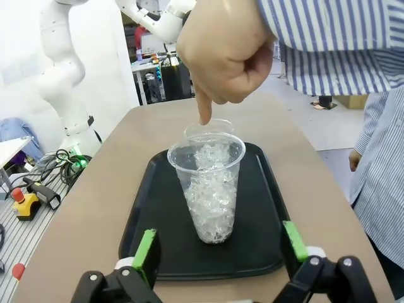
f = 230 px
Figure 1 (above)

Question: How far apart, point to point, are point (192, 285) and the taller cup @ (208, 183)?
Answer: Roughly 136 millimeters in a straight line.

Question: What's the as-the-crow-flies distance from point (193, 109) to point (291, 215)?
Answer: ~567 millimeters

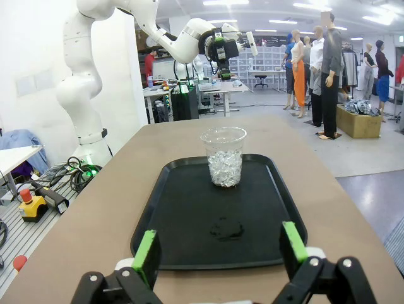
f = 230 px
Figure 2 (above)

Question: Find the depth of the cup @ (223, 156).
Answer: It's 411 millimeters away.

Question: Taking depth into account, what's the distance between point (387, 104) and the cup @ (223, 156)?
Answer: My estimate is 5727 millimeters.

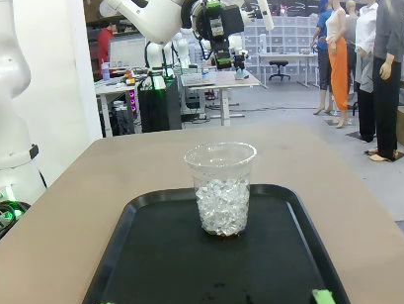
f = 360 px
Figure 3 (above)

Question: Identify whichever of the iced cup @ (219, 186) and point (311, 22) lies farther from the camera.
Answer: Point (311, 22), I'd say.

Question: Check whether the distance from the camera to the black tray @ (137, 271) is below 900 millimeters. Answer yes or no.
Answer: yes

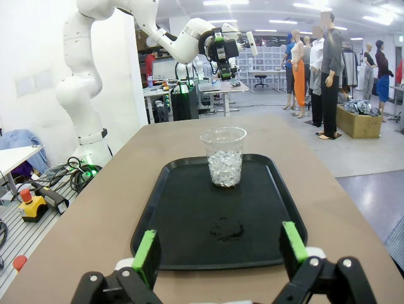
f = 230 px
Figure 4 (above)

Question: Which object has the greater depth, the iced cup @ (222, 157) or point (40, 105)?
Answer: Point (40, 105), by depth.

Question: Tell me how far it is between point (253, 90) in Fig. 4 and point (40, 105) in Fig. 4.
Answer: Around 5021 millimeters.

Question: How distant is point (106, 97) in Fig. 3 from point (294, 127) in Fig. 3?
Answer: Approximately 2441 millimeters.

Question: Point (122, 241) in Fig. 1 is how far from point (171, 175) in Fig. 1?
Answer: ~184 millimeters

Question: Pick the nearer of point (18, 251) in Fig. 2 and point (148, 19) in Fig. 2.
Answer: Closer: point (18, 251) in Fig. 2

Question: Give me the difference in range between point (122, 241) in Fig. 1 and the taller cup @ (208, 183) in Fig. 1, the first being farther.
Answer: Just about 81 millimeters.

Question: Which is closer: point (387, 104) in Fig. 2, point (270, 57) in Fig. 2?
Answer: Looks like point (387, 104) in Fig. 2.

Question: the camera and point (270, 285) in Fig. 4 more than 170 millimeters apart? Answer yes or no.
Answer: yes

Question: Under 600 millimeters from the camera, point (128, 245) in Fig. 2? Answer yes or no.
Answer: yes

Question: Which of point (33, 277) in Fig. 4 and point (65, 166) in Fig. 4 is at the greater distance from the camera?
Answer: Point (65, 166) in Fig. 4, by depth.

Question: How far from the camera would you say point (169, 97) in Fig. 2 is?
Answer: 3288 millimeters, roughly.

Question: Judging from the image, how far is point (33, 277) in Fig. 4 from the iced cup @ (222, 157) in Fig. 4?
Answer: Looks like 386 millimeters.

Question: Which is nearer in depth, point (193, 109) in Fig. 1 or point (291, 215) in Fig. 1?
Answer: Should be point (291, 215) in Fig. 1.

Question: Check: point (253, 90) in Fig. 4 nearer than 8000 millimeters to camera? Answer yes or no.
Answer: yes

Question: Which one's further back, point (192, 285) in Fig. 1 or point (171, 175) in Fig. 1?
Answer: Point (171, 175) in Fig. 1 lies farther out.

